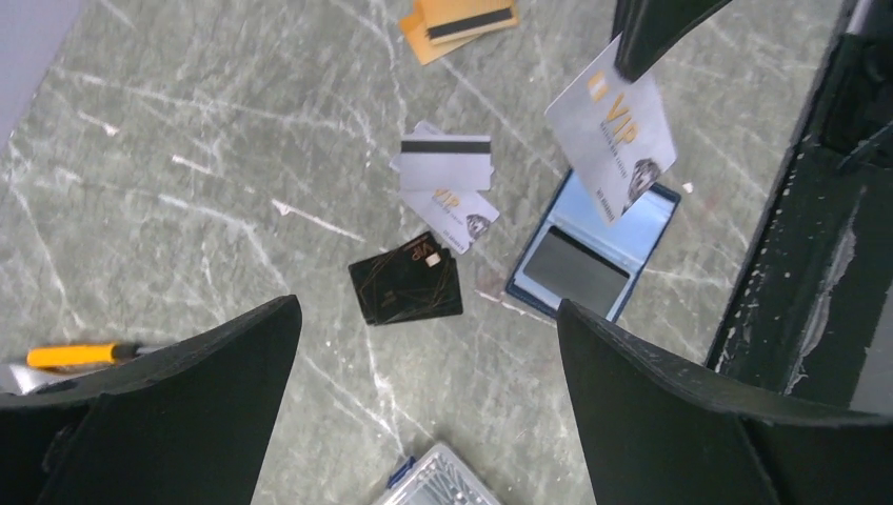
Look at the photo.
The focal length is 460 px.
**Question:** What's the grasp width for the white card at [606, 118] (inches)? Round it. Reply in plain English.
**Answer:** The true width of the white card at [606, 118] is 2 in.

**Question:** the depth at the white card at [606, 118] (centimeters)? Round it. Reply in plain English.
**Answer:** From the viewpoint of this photo, the white card at [606, 118] is 20 cm away.

